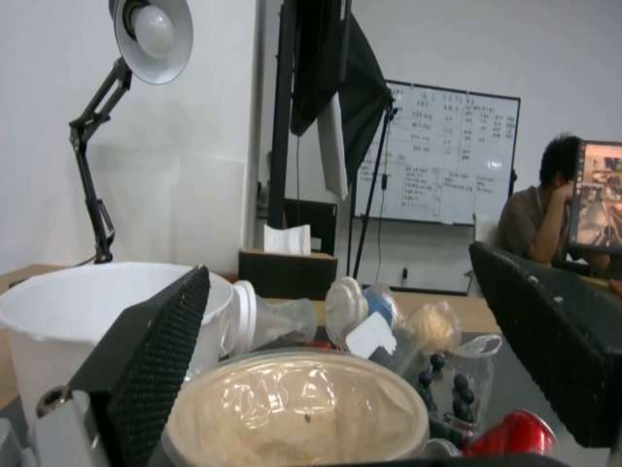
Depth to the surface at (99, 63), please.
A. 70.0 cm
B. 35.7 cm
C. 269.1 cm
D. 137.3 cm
A. 70.0 cm

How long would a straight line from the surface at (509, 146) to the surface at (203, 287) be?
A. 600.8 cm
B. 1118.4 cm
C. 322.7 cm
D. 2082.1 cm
C. 322.7 cm

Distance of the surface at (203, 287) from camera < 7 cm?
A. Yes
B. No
B. No

